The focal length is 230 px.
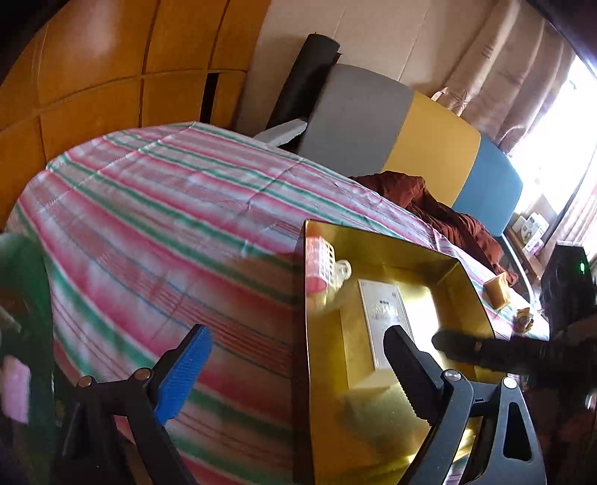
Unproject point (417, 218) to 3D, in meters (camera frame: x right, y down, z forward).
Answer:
(0.285, -0.099, 0.484)

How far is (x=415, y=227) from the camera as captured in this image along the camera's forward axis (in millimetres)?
450

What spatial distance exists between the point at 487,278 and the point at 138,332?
690 mm

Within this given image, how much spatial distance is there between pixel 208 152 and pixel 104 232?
11.46 inches

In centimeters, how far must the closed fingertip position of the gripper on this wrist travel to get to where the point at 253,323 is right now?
9.8

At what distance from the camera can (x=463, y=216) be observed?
1.910 ft

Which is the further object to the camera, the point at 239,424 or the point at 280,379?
the point at 280,379

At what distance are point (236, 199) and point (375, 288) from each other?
0.244 meters

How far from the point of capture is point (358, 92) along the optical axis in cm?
75.9

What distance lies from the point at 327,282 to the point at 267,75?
4.311ft

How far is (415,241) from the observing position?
40.6cm

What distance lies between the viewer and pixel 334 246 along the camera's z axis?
29.8cm

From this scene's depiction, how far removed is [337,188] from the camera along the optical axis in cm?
45.0

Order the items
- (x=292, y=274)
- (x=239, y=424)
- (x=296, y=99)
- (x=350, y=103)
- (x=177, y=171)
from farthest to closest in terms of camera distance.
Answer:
(x=296, y=99) → (x=350, y=103) → (x=177, y=171) → (x=292, y=274) → (x=239, y=424)

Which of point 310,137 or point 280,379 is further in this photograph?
point 310,137

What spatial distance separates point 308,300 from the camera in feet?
0.683

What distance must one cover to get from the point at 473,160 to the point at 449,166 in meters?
0.139

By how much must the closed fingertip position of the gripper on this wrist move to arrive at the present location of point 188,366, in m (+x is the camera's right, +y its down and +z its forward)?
(-0.047, 0.011, -0.046)

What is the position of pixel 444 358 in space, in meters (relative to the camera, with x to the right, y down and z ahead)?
(0.194, 0.128, 0.235)

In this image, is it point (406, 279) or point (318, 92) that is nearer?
point (406, 279)

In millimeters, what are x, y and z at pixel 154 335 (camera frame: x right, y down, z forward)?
(-130, 68, 173)

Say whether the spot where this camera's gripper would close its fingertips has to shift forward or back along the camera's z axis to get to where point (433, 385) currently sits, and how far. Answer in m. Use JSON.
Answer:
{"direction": "back", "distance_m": 0.066}

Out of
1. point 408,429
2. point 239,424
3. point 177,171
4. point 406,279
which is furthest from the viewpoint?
point 177,171

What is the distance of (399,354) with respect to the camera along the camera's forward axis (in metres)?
0.095

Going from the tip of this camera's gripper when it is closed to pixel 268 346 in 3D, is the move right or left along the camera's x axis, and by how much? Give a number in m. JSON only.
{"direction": "left", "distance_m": 0.026}

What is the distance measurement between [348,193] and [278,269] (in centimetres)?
26.8

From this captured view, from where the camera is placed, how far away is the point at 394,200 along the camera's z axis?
55.9cm
